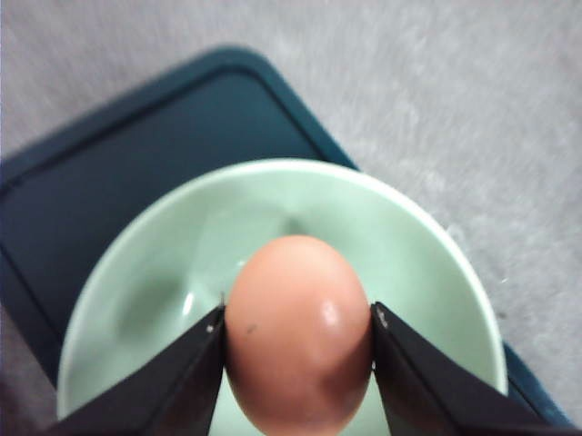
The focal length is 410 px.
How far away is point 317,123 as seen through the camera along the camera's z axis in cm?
21.7

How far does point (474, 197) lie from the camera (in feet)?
0.739

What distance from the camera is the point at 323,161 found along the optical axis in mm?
214

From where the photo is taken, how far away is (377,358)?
111mm

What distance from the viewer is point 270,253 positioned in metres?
0.113

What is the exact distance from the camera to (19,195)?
0.191 metres

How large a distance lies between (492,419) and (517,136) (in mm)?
209

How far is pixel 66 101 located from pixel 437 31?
0.707 feet

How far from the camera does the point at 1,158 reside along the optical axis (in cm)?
19.8

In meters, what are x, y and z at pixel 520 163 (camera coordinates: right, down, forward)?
(0.123, -0.030, 0.235)

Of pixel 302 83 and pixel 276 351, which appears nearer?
pixel 276 351

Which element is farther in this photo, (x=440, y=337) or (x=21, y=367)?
(x=21, y=367)

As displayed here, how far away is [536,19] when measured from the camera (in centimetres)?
26.9

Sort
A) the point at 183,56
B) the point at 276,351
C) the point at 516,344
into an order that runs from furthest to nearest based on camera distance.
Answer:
1. the point at 183,56
2. the point at 516,344
3. the point at 276,351

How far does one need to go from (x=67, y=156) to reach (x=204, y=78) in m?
0.078

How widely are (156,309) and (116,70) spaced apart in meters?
0.135

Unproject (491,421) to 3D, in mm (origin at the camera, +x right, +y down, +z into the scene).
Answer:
(32, 35, 71)

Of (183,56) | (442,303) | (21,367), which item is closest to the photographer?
(442,303)

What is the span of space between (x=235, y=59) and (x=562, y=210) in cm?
19.7

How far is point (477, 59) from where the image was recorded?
25.3cm

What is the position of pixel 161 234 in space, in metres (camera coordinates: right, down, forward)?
(-0.049, 0.006, 0.145)

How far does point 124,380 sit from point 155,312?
8.1 centimetres
